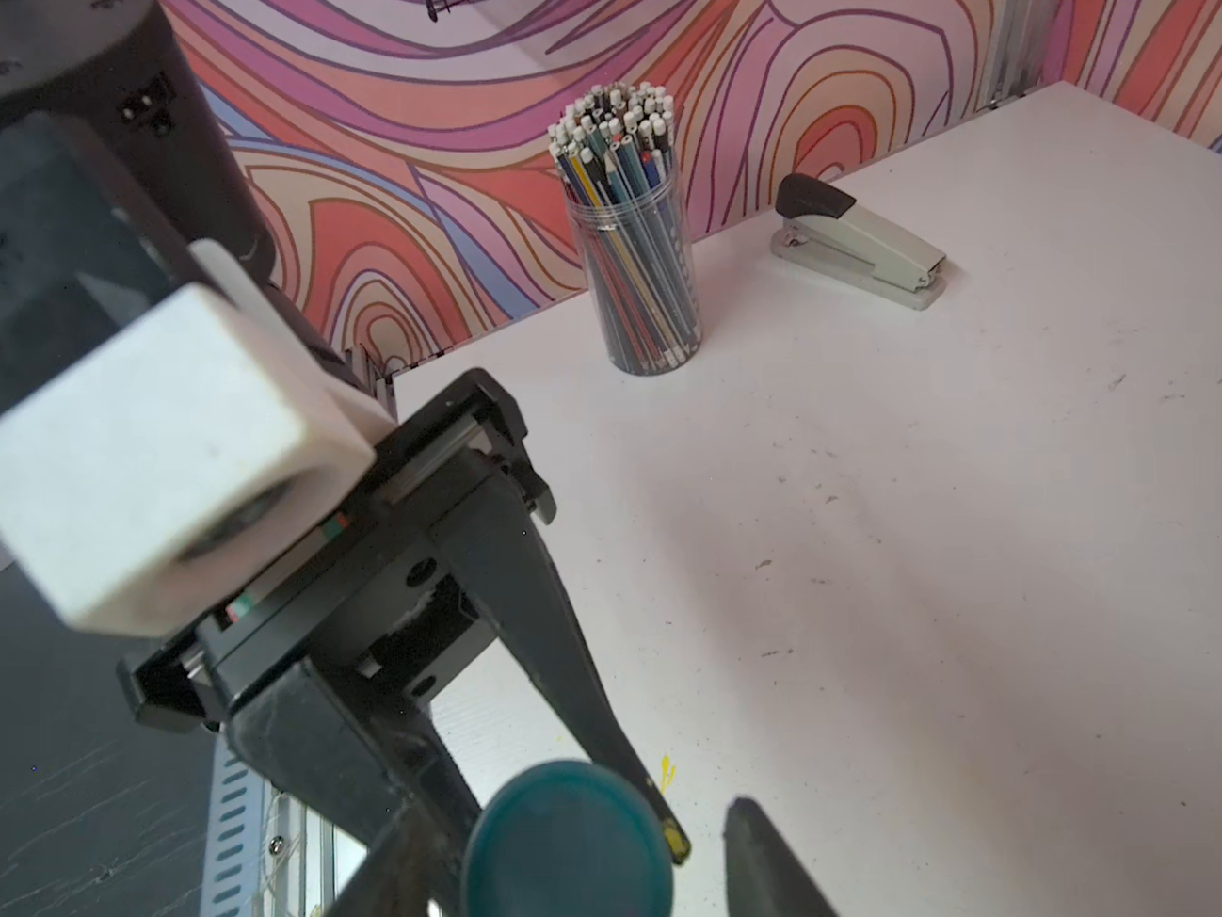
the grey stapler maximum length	141 mm.
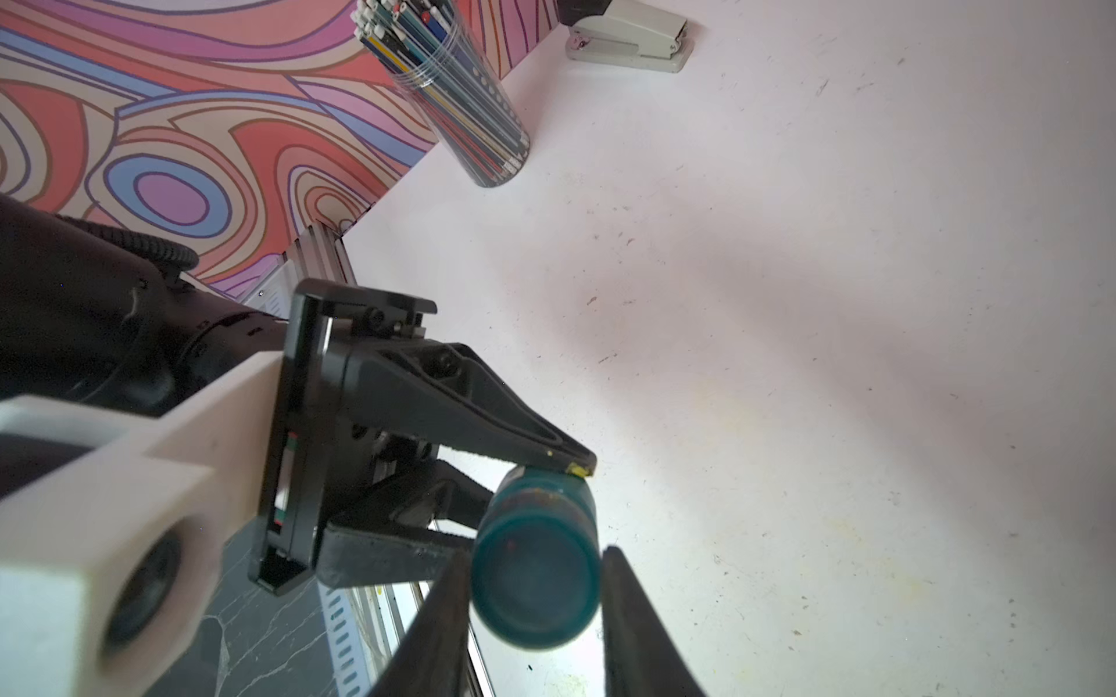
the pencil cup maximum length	140 mm.
